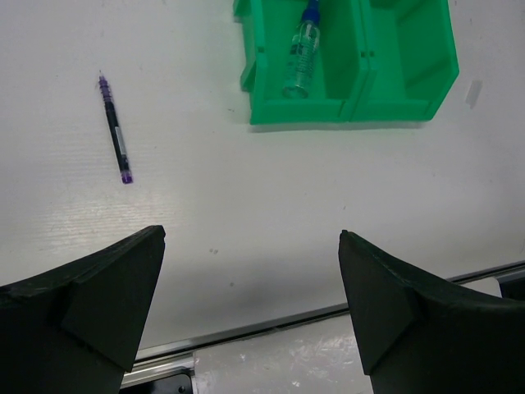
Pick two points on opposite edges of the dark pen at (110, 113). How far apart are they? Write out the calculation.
Actual span ≈ 12.1 cm
Edge pixels: (101, 73), (128, 183)
Span in pixels = sqrt((128 - 101)^2 + (183 - 73)^2) = 113 px
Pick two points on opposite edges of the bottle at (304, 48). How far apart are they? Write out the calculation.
Actual span ≈ 3.0 cm
Edge pixels: (291, 46), (316, 51)
Span in pixels = sqrt((316 - 291)^2 + (51 - 46)^2) = 25 px
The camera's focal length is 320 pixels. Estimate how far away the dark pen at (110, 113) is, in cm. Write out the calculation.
Depth = focal length * actual span / span in pixels = 320 * 12.1 / 113 = 34.3 cm
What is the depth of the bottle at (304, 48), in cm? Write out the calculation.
Depth = focal length * actual span / span in pixels = 320 * 3.0 / 25 = 38.4 cm
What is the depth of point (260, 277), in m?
0.353
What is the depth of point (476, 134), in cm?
46.5
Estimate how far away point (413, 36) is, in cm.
41.5
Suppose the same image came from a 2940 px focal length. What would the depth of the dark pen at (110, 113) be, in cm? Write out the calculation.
Depth = focal length * actual span / span in pixels = 2940 * 12.1 / 113 = 314.8 cm
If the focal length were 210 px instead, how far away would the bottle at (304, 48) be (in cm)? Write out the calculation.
Depth = focal length * actual span / span in pixels = 210 * 3.0 / 25 = 25.2 cm
